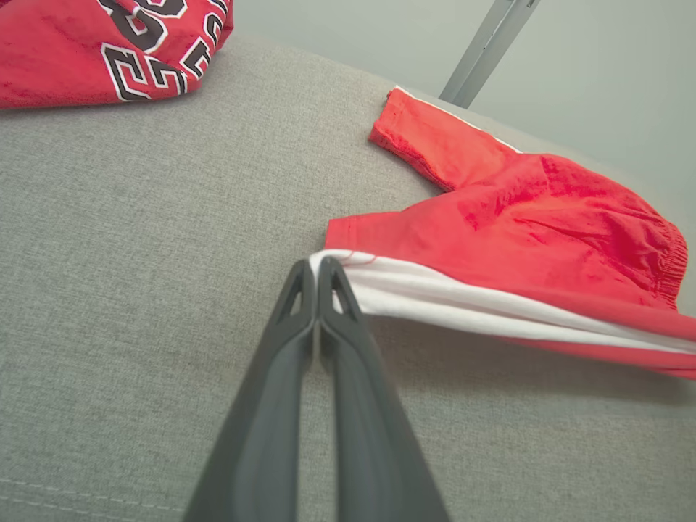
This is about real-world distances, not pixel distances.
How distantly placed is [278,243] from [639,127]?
3.157ft

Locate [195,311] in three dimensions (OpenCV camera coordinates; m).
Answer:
(-0.080, 0.027, 0.178)

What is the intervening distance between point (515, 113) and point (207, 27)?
745mm

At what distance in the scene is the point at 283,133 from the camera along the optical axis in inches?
11.02

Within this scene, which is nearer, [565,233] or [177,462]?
[177,462]

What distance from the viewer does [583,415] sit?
23.9 cm

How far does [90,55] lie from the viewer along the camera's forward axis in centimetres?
20.8

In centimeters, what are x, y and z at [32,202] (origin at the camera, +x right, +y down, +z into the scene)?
(-17.5, -3.2, 17.2)

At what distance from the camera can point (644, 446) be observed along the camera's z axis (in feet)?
0.81

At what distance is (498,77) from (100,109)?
76.4 cm

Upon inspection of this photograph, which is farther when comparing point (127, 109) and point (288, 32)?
point (288, 32)

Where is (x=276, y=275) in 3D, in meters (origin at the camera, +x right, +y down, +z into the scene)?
(-0.042, 0.008, 0.205)

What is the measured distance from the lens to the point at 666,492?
0.24m

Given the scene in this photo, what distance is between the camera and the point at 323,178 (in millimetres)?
264

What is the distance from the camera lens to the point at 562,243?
30.5 cm

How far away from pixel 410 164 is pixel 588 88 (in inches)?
27.03

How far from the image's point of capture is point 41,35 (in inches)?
7.56

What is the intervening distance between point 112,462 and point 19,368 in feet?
0.20

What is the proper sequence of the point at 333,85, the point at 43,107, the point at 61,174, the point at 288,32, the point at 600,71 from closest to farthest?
the point at 61,174, the point at 43,107, the point at 333,85, the point at 288,32, the point at 600,71

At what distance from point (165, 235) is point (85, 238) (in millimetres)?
41

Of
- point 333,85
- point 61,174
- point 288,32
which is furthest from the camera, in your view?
point 288,32

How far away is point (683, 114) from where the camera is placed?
0.80 metres
